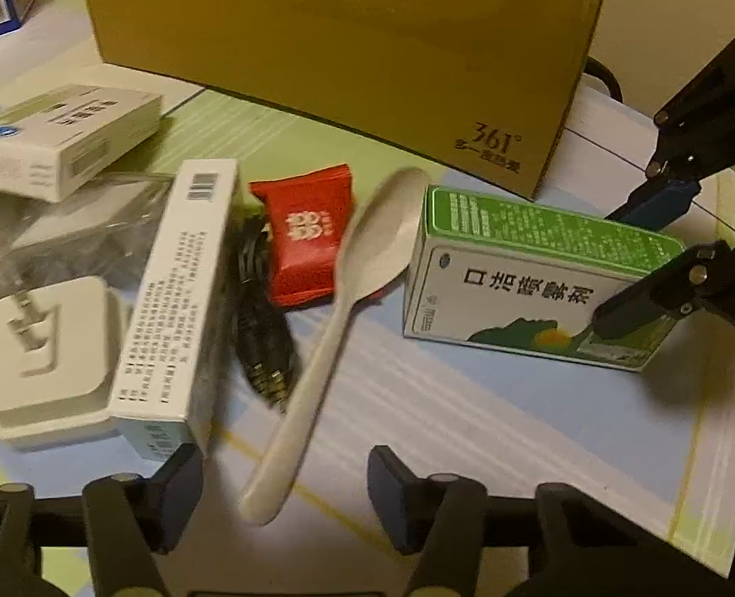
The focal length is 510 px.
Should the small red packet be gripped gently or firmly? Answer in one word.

Gently

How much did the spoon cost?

Can't tell from a photo

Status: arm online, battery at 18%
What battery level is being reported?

18%

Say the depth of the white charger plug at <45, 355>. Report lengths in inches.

Roughly 6.0in from the viewpoint.

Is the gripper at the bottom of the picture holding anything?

No, its jaws look empty

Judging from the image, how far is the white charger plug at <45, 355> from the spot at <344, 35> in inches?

Roughly 8.2in in a straight line.

